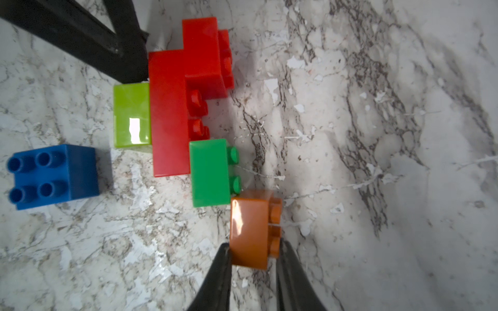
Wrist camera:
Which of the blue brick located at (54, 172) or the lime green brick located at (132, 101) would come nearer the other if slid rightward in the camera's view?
the blue brick
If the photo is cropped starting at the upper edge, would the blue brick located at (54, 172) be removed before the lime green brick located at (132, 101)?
no
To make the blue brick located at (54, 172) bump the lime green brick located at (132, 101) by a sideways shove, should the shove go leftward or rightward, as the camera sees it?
rightward
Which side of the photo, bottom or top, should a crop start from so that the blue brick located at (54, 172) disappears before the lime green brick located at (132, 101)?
bottom
